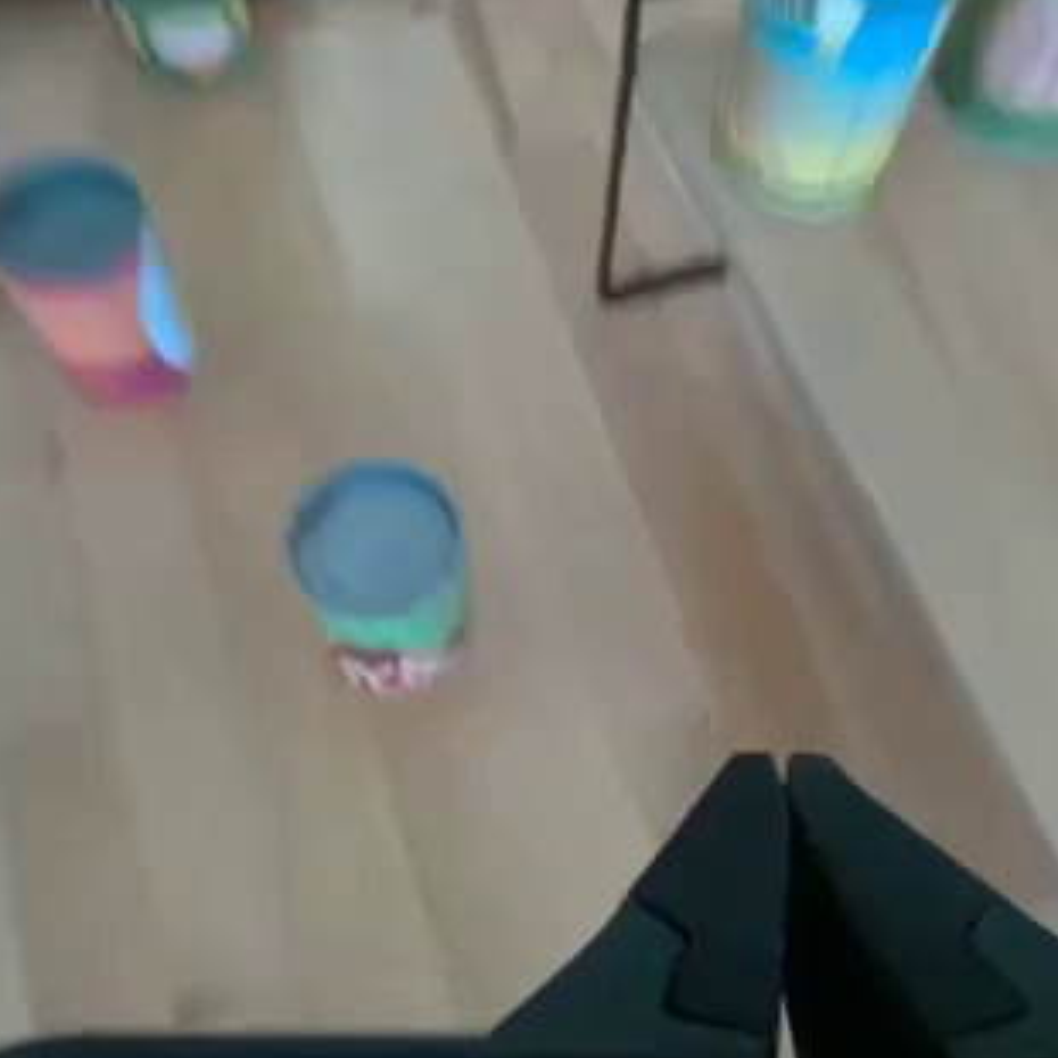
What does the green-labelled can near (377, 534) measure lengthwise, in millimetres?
92 millimetres, roughly.
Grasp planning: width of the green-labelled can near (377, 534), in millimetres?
About 58 millimetres, judging by the image.
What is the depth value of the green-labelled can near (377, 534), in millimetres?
About 402 millimetres.
